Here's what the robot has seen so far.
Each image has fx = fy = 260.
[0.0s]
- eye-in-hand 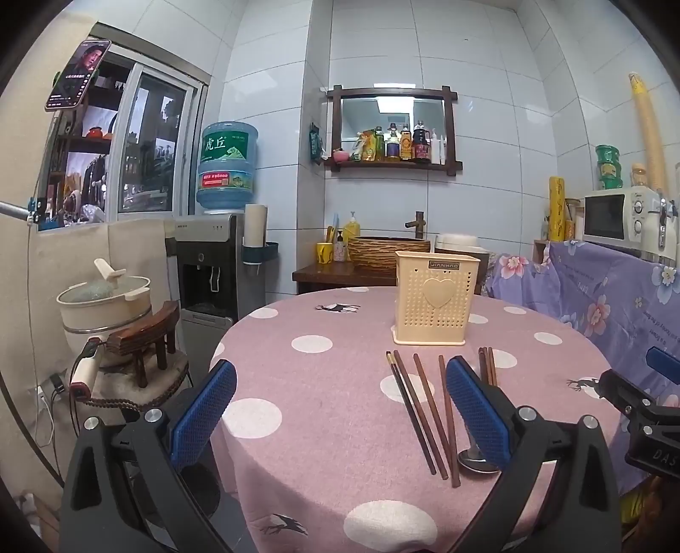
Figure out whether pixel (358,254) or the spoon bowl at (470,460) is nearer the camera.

the spoon bowl at (470,460)

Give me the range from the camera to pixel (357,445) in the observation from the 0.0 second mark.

8.5 in

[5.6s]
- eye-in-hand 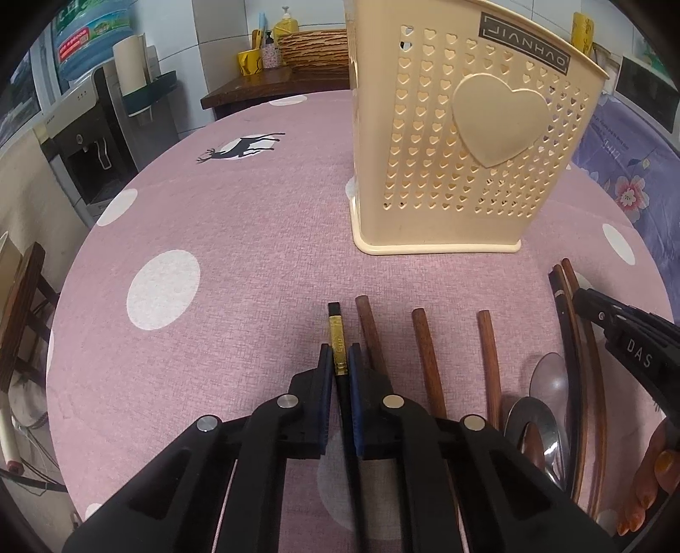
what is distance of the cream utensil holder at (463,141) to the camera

3.8 in

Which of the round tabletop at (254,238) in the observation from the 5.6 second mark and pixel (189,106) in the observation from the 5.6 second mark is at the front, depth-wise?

the round tabletop at (254,238) in the observation from the 5.6 second mark

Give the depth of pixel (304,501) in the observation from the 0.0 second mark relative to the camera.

5.9 in

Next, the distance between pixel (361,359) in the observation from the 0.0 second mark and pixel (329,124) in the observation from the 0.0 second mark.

56.7 in

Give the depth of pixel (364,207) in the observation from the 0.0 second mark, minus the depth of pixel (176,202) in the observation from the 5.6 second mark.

47.8 in

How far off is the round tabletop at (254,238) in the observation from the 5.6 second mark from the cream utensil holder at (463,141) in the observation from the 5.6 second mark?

5.8 in

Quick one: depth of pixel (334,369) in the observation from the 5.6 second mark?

4.5 in

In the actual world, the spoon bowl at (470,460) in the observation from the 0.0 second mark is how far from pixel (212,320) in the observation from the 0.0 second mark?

40.7 in

